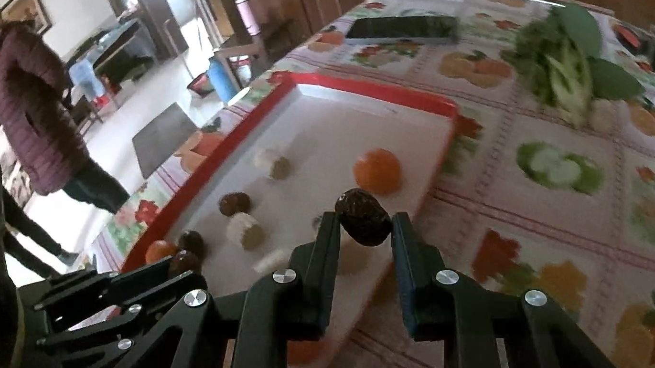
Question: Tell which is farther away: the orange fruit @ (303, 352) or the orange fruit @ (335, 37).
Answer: the orange fruit @ (335, 37)

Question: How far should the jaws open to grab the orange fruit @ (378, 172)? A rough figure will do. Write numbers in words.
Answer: thirty-five millimetres

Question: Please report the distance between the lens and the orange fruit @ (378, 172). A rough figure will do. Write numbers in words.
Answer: two hundred twelve millimetres

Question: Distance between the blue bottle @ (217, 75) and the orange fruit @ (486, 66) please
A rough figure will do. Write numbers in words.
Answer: one thousand six hundred eighteen millimetres

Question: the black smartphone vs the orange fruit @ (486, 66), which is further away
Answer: the black smartphone

